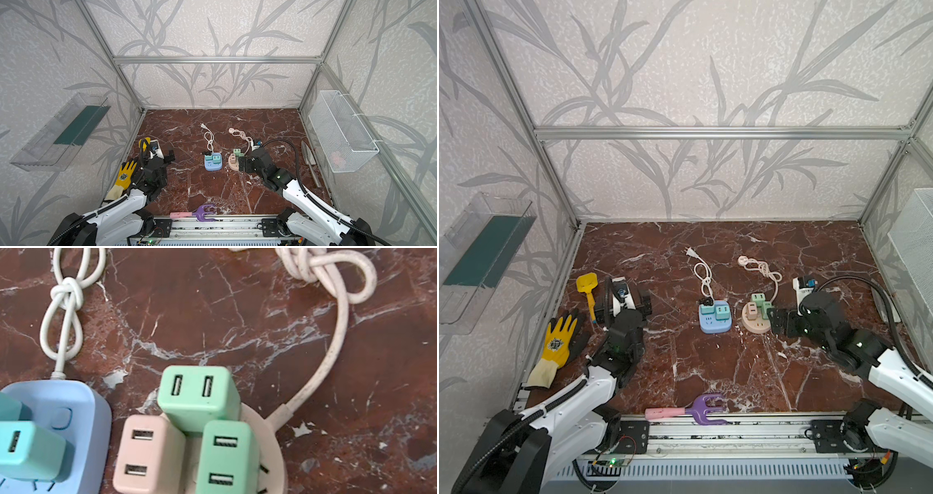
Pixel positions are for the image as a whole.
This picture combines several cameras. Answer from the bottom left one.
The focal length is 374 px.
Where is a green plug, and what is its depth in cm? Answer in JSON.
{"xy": [225, 467], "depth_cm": 18.6}
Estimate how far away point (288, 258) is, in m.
0.277
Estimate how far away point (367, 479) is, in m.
0.237
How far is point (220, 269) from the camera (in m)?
0.329
